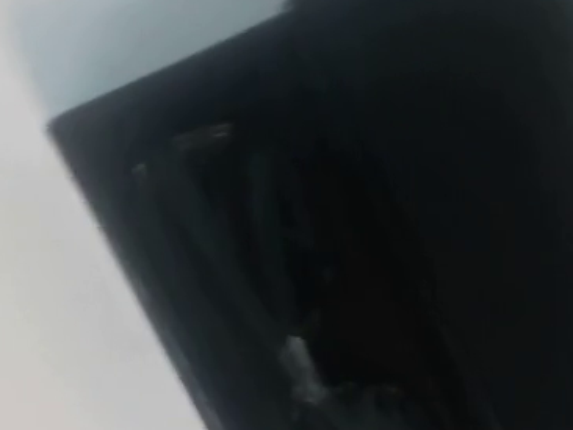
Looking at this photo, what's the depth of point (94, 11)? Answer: 0.265 m.
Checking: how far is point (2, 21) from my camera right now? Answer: 0.262 m.
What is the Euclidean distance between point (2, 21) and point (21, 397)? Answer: 0.099 m.
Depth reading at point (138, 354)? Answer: 0.255 m.
